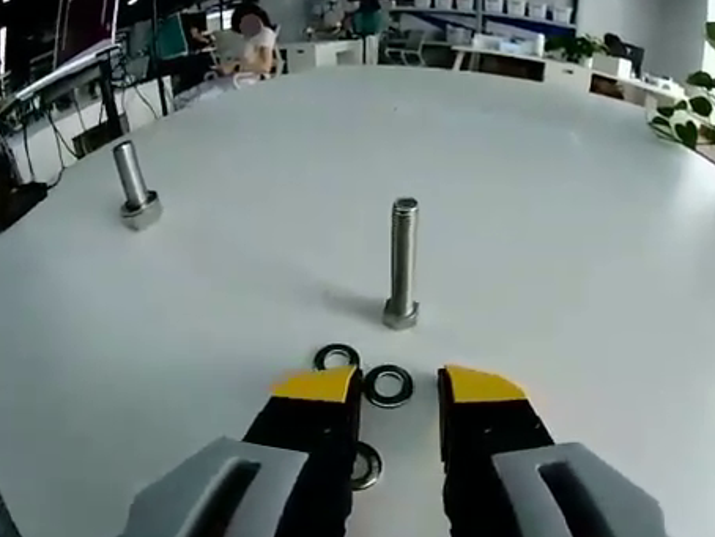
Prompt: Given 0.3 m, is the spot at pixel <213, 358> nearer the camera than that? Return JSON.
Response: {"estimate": true}

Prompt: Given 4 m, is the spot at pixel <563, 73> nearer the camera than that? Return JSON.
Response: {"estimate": true}

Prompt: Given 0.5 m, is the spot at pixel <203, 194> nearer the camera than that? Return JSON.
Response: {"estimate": true}

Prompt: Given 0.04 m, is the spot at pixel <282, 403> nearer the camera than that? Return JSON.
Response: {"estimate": false}

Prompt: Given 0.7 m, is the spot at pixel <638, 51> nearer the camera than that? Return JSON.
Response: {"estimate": false}

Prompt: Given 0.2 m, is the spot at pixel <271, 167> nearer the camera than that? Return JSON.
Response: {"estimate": false}

